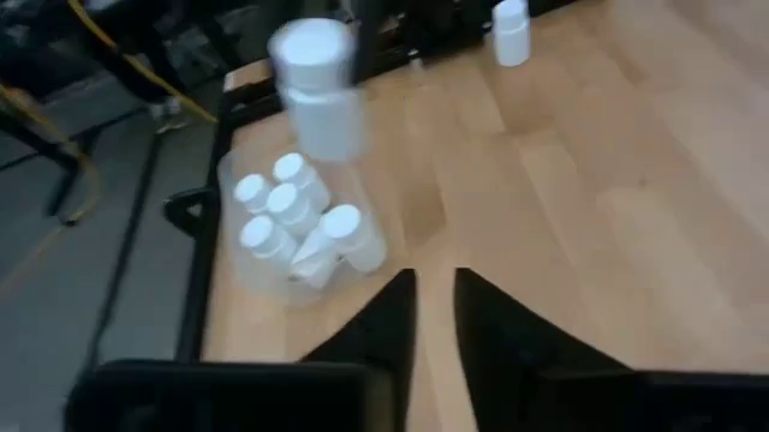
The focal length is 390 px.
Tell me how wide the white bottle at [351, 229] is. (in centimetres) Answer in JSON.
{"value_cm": 4.0}
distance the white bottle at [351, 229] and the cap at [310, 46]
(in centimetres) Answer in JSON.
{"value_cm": 18.7}
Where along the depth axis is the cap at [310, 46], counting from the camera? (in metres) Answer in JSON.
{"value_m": 0.184}
